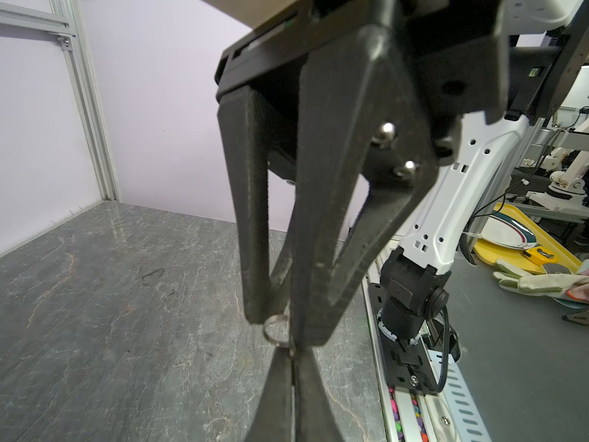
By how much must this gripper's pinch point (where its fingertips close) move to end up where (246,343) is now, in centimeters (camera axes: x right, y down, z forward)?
(-7.1, 12.6, 28.7)

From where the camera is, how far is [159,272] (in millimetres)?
483

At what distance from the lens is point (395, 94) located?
0.06m

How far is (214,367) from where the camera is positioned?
346mm

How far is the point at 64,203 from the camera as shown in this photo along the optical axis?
2.009ft

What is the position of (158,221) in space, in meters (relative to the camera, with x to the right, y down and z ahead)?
(-0.349, 0.002, 0.630)

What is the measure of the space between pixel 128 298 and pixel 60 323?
0.09 metres

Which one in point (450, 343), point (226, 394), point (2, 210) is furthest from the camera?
point (2, 210)

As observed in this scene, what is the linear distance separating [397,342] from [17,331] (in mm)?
572

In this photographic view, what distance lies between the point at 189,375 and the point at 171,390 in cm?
2.6

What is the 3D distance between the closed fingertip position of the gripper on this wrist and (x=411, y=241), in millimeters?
305

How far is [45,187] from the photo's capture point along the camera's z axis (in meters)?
0.56

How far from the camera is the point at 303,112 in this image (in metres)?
0.07

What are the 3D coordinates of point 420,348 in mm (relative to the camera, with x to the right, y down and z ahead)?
(200, 190, 404)

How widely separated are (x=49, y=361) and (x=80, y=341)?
35 millimetres

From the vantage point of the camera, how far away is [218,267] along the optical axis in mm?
515

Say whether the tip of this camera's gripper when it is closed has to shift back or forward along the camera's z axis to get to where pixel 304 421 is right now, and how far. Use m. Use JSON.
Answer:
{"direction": "back", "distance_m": 0.034}

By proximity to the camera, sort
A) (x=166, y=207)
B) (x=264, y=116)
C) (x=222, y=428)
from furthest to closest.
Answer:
(x=166, y=207) → (x=222, y=428) → (x=264, y=116)

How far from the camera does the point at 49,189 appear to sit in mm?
573

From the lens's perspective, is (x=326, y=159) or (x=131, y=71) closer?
(x=326, y=159)

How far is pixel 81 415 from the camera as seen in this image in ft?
0.92

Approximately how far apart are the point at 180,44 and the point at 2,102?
14.21 inches

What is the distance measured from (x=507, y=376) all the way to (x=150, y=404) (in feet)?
1.70

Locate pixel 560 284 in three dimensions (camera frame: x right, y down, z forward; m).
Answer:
(0.575, 0.128, 0.552)

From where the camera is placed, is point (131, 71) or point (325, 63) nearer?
point (325, 63)

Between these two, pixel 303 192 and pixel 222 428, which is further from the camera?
pixel 222 428

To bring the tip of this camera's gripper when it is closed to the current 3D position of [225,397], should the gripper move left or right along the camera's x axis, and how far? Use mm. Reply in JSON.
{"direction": "left", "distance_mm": 86}
